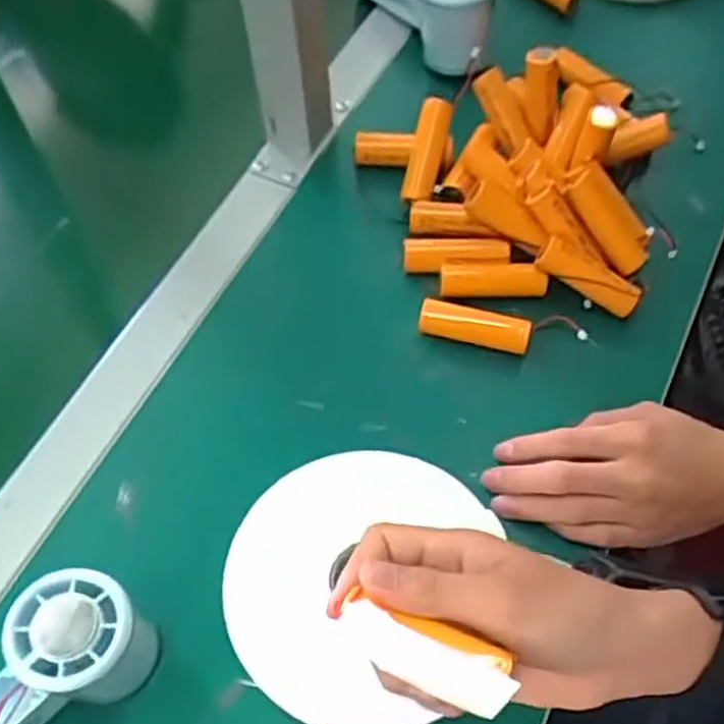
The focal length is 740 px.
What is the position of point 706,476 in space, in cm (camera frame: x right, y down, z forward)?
(19.7, 6.5, 40.3)

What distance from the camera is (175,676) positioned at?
0.392 metres

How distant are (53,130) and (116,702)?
1.312 m

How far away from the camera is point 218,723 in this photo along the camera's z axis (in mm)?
388

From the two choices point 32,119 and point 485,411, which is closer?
point 485,411

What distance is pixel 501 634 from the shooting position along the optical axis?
269 millimetres

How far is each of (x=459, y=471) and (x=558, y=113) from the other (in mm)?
299

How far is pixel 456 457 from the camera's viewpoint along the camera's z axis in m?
0.451

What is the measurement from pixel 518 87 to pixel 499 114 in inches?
1.55

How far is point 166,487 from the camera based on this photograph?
44.4 centimetres

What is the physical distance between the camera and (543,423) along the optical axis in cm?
47.0

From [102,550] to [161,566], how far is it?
0.109ft

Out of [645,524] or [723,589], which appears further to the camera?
[645,524]

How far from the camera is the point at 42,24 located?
1.251 meters

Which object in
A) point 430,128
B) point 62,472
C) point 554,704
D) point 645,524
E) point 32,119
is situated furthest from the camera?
point 32,119

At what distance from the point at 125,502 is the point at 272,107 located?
30.4 centimetres

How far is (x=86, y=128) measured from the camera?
1.461 meters

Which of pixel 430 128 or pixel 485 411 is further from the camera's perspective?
pixel 430 128

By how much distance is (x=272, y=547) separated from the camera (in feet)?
1.294

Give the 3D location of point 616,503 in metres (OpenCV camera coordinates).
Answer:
(0.145, 0.081, 0.402)

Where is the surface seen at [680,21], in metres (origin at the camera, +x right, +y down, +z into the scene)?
(0.303, -0.313, 0.740)

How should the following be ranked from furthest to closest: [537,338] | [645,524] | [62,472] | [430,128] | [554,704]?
1. [430,128]
2. [537,338]
3. [62,472]
4. [645,524]
5. [554,704]

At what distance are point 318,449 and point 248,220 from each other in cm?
19.4
